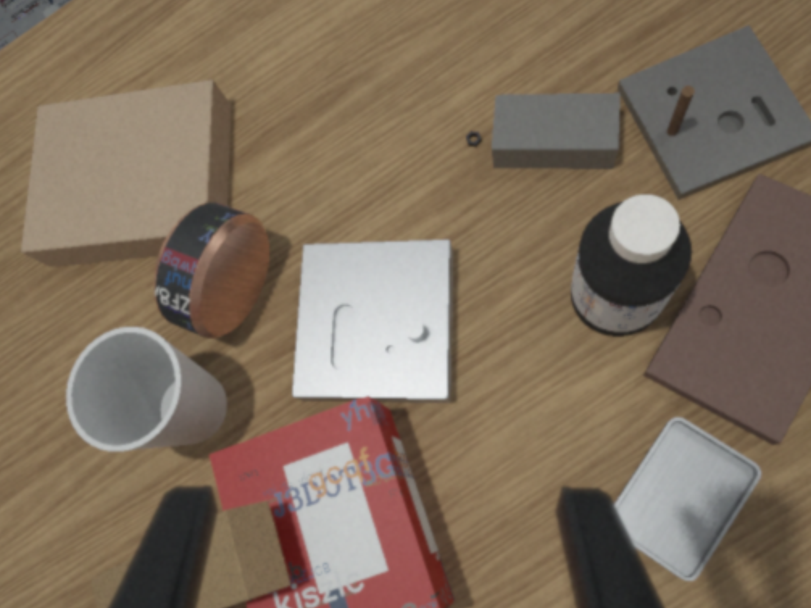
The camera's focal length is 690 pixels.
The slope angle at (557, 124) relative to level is 0 deg.
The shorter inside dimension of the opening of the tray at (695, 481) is 5 cm.
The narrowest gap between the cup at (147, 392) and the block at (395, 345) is 5 cm.
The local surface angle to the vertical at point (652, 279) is 33 deg.
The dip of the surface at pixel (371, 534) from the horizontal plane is 0 deg.
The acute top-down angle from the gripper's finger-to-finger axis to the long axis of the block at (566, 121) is 6 deg.
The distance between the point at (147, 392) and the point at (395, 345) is 17 cm.
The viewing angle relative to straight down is 19 deg.
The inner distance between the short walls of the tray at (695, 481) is 7 cm.
